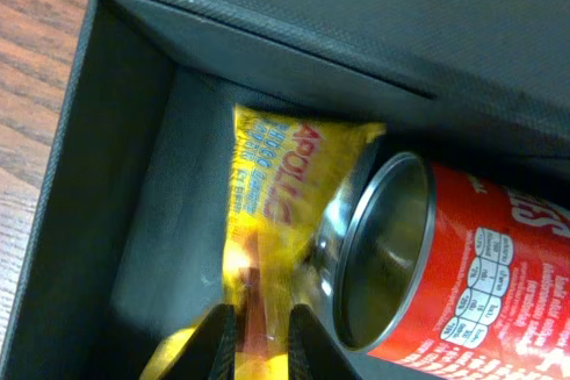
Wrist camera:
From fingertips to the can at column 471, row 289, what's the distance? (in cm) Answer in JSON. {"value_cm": 5.5}
